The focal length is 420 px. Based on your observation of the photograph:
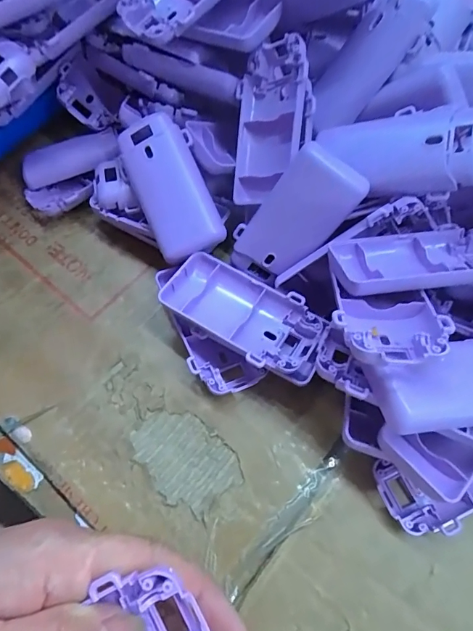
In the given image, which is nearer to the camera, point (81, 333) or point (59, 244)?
point (81, 333)

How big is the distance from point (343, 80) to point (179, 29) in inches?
4.06

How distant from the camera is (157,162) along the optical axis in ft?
0.88

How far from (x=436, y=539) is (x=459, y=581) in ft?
0.07

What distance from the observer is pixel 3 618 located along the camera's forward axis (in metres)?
0.13

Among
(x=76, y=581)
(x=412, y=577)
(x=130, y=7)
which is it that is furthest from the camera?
(x=130, y=7)

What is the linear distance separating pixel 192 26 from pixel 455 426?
0.26 meters

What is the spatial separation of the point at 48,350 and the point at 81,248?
8.3 centimetres

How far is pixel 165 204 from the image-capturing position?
0.27 m

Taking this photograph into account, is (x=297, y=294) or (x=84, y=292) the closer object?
(x=297, y=294)

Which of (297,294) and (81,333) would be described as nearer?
(297,294)

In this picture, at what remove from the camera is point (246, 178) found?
0.883 ft

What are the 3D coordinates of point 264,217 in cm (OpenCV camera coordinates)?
(1.7, -6.1, 26.0)

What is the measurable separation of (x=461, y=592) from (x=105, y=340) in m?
0.25

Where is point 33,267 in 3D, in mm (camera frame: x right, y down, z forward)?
(-150, -36, 308)

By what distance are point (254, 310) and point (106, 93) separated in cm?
22.2

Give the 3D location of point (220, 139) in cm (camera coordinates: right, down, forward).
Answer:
(-1.1, -12.4, 29.3)

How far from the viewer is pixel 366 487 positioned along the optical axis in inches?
9.48

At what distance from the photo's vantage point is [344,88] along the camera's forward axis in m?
0.26

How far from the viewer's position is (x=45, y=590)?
13.6cm

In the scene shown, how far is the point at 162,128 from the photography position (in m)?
0.27

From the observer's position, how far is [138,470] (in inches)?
9.74

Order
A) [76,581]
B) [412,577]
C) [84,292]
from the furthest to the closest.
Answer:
[84,292]
[412,577]
[76,581]
